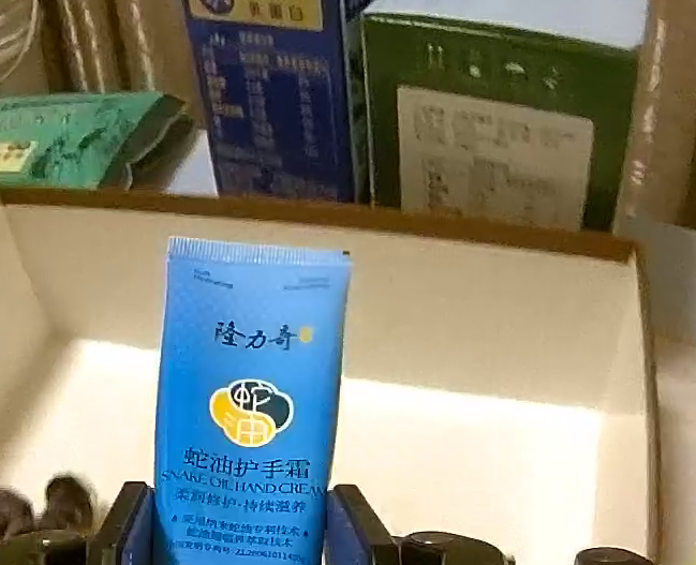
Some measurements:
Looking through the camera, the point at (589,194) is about 36.0 centimeters away.
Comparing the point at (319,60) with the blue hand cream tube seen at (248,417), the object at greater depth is the point at (319,60).
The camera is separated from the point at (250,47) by 39.8 centimeters.
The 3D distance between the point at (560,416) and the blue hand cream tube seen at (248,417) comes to 31.9 centimeters.
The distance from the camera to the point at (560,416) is 42.0 centimeters.
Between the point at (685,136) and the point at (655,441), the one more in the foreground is the point at (655,441).
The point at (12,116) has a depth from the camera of 62.8 centimeters.
